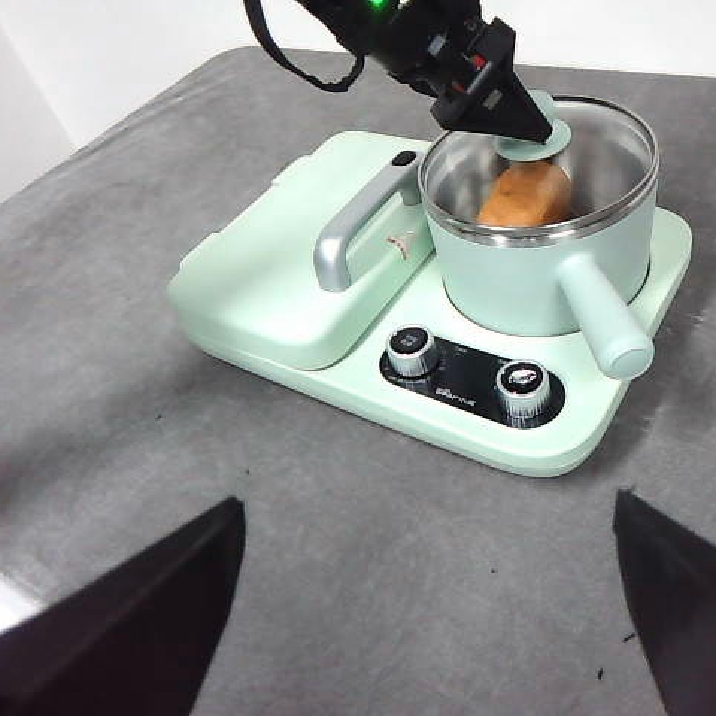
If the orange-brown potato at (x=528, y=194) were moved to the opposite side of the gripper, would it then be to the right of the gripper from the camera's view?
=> no
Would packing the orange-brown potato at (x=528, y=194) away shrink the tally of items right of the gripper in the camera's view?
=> yes
